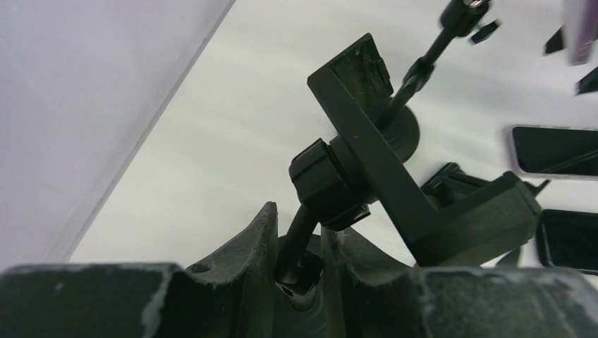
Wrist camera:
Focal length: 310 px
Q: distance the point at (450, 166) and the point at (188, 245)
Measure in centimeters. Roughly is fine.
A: 34 centimeters
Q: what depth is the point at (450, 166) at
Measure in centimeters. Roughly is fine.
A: 39 centimeters
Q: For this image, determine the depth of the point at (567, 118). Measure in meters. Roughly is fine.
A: 0.44 meters
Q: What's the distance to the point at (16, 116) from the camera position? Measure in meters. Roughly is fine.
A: 0.27 meters
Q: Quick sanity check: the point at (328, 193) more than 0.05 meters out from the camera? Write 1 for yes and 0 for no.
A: 1
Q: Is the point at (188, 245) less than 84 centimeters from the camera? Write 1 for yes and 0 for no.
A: 1
